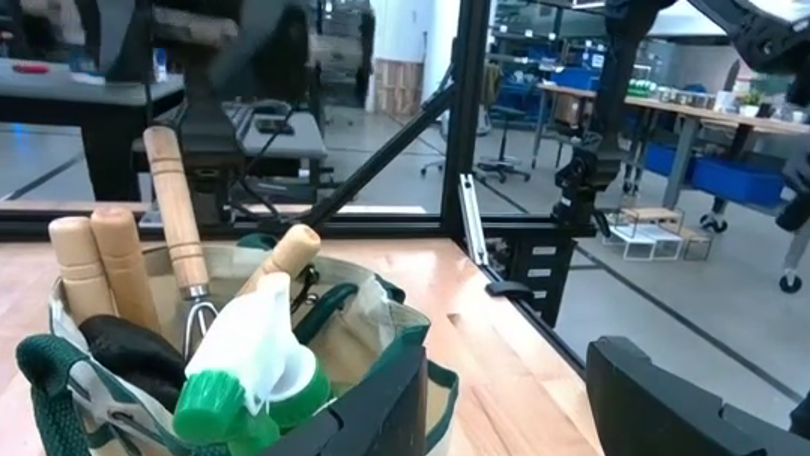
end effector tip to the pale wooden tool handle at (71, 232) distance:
224 mm.
